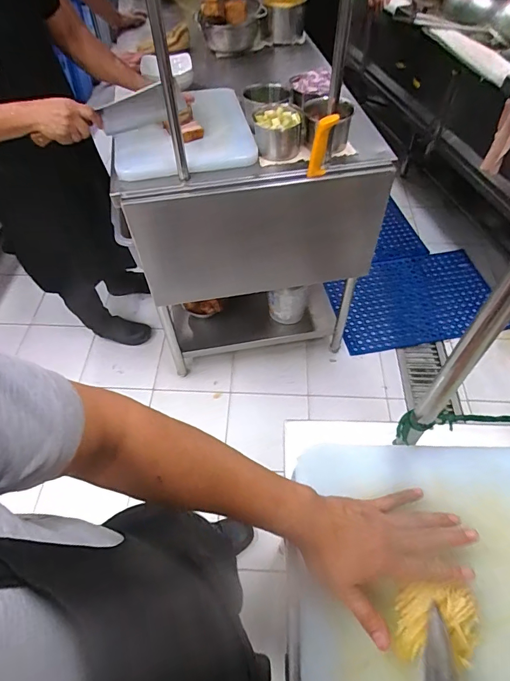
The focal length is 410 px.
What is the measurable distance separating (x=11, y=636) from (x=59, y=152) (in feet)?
4.247

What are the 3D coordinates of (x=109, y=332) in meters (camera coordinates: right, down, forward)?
(-0.661, -0.038, 1.874)

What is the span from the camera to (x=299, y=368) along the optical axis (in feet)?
5.784

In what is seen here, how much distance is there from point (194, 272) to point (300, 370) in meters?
0.745

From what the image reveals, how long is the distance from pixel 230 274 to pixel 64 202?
0.760 metres

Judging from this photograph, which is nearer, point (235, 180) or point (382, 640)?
point (382, 640)

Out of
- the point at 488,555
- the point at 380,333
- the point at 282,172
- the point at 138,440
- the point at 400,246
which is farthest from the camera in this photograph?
the point at 400,246

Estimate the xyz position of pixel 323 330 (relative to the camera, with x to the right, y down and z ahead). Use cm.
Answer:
(28.2, -4.1, 170.2)

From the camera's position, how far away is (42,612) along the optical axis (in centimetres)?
17.4

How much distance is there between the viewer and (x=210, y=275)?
120.9cm

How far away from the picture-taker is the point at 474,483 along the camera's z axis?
50.8 cm

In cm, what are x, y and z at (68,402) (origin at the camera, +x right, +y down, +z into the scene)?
(-13.9, 4.6, 30.7)

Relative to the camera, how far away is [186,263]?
117.2 centimetres

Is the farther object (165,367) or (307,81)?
(165,367)

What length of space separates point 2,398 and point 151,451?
0.146 m

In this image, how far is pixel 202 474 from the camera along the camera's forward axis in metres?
0.390

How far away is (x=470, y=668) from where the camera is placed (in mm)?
411

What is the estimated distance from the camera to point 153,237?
1.087m

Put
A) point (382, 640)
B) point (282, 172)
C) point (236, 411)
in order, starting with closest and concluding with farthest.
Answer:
point (382, 640)
point (282, 172)
point (236, 411)

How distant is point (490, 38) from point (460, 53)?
0.177 metres

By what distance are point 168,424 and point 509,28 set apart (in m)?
2.418

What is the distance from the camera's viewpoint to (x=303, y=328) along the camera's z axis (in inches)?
67.24

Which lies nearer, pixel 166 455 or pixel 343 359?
pixel 166 455
